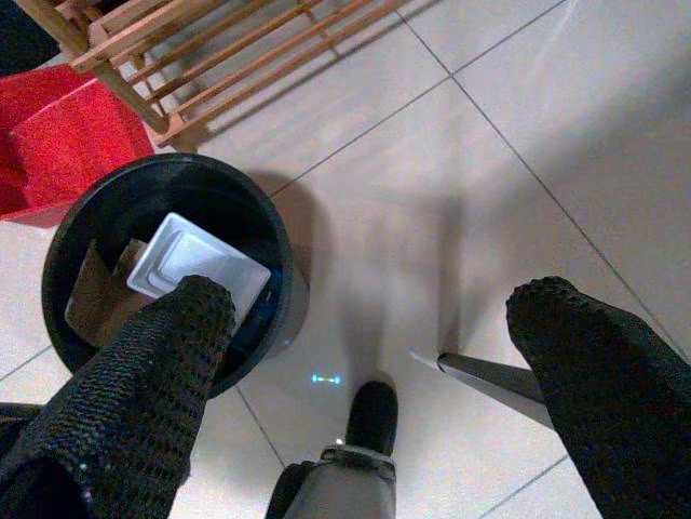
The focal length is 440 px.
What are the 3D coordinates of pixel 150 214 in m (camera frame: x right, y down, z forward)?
(-0.248, -0.051, 0.555)

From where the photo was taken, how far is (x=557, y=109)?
67.2 centimetres

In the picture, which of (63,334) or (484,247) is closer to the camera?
(63,334)

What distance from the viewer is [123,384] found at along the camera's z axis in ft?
0.20

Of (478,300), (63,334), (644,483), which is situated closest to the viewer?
(644,483)

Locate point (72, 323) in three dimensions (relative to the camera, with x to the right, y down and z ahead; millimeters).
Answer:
(-297, 76, 475)

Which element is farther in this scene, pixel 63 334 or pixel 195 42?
pixel 195 42

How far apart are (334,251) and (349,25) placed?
1.169ft

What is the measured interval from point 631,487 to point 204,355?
7.3 centimetres

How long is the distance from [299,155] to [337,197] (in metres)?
0.10

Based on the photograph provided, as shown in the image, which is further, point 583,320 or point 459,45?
point 459,45

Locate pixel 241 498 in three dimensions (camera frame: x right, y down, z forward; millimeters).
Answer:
(-150, 349, 623)

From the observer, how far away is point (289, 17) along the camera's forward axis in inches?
25.91

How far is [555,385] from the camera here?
8.5 centimetres

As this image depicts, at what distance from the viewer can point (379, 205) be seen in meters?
0.68

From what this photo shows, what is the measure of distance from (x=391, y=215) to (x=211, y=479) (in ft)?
1.54

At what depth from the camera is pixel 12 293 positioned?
0.72 metres

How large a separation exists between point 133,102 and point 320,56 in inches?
12.05

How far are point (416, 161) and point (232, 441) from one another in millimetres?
505

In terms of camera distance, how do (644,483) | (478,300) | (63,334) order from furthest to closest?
(478,300), (63,334), (644,483)

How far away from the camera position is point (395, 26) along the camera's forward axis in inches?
28.10

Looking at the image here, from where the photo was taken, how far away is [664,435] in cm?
6.0

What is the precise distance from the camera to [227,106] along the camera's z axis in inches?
27.29
